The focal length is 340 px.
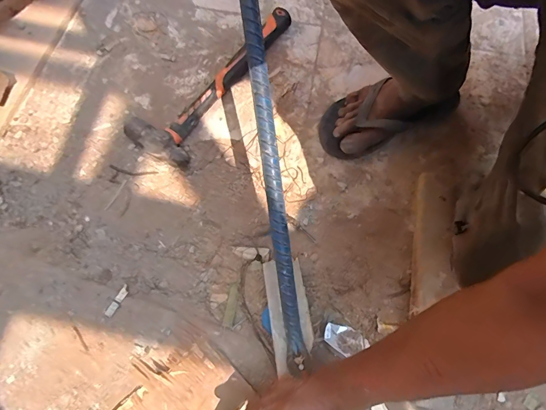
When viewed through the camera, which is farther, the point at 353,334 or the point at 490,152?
the point at 490,152

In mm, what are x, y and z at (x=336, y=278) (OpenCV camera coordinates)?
(98, 111, 517)

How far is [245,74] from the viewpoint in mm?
616

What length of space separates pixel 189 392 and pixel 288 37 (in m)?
0.611

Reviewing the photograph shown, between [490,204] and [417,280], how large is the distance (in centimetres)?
17.6

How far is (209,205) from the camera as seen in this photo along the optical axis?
558mm

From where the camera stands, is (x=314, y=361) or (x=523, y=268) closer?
(x=523, y=268)

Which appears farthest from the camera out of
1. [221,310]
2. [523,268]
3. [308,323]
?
[221,310]

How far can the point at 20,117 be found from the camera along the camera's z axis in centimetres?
60.5

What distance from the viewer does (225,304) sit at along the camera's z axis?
509 millimetres

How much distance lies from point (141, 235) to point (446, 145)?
53.0 cm

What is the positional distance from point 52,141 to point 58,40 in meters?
0.204

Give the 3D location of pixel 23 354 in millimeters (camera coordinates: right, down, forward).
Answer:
(-323, 193, 477)

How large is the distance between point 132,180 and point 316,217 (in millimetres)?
306

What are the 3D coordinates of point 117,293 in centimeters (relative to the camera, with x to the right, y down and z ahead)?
(-21.6, 12.4, 50.1)

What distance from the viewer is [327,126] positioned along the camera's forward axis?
0.563 metres

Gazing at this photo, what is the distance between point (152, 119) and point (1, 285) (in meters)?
0.324

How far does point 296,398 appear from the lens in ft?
1.215

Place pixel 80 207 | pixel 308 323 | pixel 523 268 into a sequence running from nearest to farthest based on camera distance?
pixel 523 268
pixel 308 323
pixel 80 207

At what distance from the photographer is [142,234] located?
56.0 cm

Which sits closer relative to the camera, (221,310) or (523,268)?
(523,268)

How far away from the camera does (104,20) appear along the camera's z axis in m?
0.666

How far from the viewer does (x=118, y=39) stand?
25.88 inches
